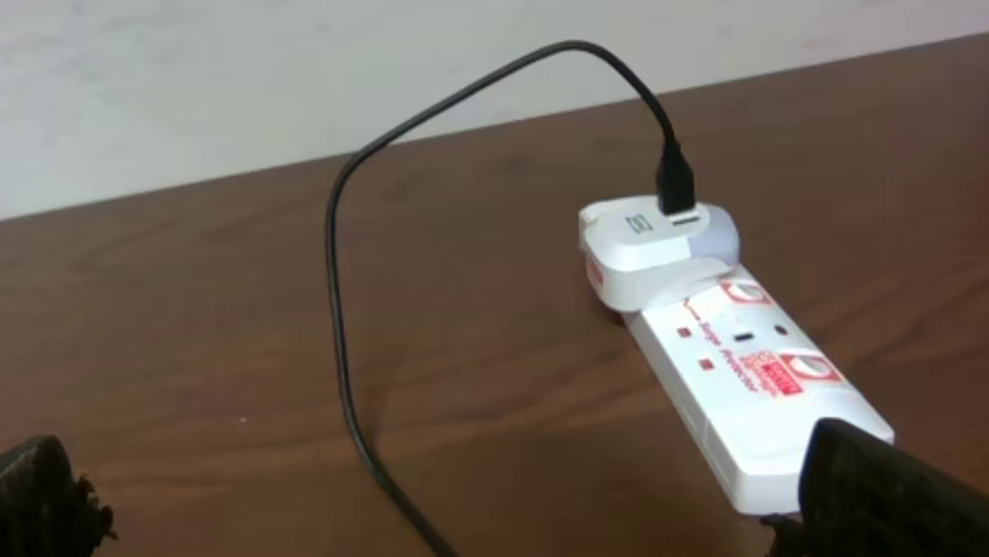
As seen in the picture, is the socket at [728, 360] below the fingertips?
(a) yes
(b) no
(b)
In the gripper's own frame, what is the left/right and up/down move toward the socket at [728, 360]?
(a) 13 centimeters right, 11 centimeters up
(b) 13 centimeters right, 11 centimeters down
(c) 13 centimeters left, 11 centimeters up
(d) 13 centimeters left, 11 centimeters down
(b)
